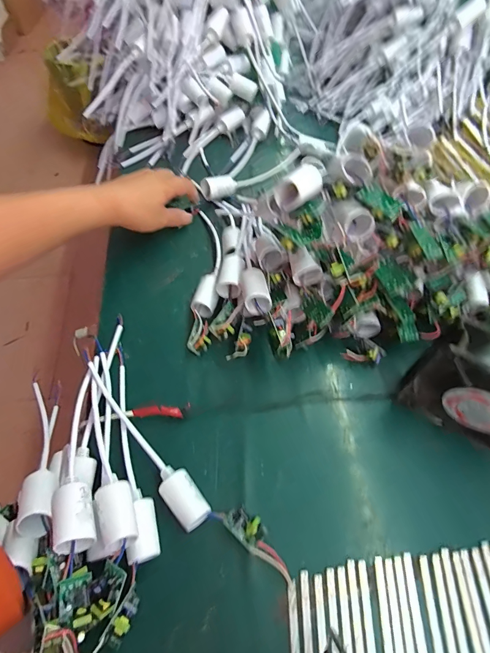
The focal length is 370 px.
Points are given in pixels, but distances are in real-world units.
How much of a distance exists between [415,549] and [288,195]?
0.33 m

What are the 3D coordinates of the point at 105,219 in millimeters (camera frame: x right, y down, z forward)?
(-159, -122, 421)

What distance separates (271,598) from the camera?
29.8 cm

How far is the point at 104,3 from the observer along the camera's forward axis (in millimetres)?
560

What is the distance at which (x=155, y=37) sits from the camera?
562mm

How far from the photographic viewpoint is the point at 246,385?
0.40m

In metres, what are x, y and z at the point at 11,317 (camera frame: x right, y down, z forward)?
(-0.859, -0.035, 1.367)

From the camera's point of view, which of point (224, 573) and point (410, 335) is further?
point (410, 335)

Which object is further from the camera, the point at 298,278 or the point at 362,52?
the point at 362,52

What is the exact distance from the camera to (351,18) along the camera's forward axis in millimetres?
652

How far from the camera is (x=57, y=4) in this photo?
2.240ft

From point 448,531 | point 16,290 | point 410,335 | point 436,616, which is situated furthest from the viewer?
point 16,290

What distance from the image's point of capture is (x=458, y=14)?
570mm

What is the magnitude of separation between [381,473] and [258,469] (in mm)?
122

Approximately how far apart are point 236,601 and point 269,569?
0.04 metres

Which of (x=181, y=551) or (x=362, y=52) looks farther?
(x=362, y=52)

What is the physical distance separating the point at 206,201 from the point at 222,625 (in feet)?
1.62

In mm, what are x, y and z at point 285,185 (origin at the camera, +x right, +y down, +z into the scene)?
(36, -127, 328)

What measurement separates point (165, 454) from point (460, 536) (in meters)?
0.28

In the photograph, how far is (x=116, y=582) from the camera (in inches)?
10.64

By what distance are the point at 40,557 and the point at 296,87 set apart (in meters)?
0.85

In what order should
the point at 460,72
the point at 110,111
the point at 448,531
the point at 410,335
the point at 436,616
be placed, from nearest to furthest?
the point at 436,616 < the point at 448,531 < the point at 410,335 < the point at 460,72 < the point at 110,111

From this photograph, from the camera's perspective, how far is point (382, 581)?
30.6 cm
